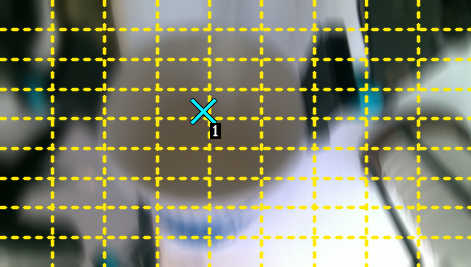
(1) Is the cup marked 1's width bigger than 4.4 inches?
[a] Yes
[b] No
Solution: [b]
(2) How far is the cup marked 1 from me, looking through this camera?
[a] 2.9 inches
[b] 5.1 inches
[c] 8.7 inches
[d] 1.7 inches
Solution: [b]
